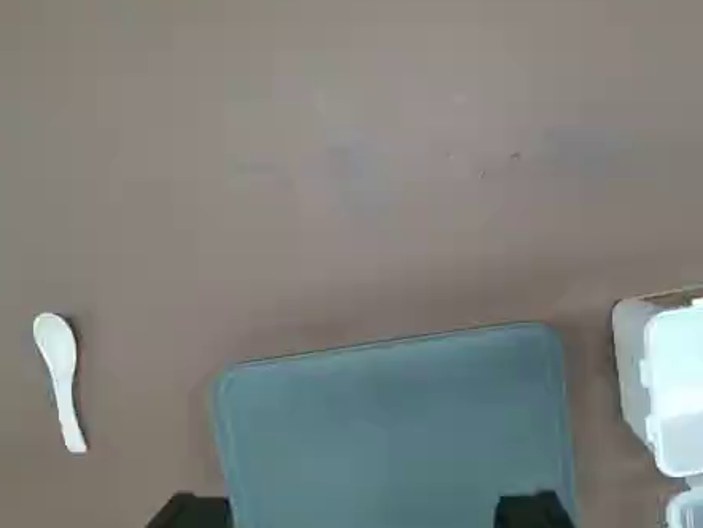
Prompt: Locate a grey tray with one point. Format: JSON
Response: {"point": [395, 449]}

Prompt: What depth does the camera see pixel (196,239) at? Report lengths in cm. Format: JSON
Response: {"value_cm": 60.8}

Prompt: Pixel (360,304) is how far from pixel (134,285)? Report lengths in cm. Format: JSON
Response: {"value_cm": 22.0}

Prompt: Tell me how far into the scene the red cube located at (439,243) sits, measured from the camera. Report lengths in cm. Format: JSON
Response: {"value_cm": null}

